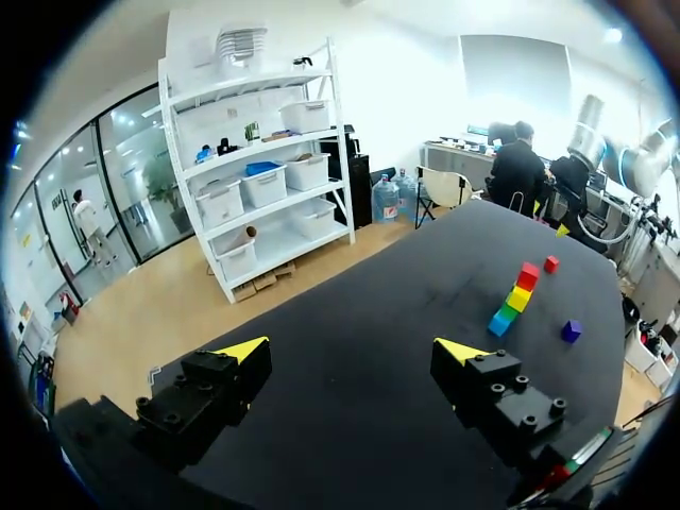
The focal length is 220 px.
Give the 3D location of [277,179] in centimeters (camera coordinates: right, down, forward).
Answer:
(-45.3, -50.7, 129.2)

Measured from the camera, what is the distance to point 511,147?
1350 mm

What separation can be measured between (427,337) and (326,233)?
1481mm

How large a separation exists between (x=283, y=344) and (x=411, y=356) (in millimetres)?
205

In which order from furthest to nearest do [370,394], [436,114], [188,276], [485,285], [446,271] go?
[436,114] → [188,276] → [446,271] → [485,285] → [370,394]

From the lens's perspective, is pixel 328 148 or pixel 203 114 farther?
pixel 328 148

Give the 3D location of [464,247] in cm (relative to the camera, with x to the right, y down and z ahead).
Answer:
(29.8, -3.3, 52.6)

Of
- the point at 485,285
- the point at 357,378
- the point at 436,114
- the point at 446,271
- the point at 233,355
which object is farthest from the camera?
the point at 436,114

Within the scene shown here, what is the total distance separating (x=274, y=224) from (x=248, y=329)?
1.607 meters

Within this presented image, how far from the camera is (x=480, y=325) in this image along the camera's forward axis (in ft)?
1.081

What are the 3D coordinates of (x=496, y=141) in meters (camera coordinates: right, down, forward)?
(1.803, -1.449, 2.030)

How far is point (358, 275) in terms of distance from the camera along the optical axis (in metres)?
0.472

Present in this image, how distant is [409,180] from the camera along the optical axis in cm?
204.0

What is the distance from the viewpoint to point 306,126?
1245 millimetres

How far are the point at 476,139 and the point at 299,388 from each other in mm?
3632

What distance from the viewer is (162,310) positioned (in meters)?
1.341

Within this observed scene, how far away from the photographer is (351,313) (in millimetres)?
388

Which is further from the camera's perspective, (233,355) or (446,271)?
(446,271)

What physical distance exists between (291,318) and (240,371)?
324 millimetres

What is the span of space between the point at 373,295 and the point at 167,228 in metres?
3.037

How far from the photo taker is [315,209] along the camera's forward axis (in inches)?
68.99

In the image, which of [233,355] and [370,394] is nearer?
[233,355]

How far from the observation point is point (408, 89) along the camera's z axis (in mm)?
2062
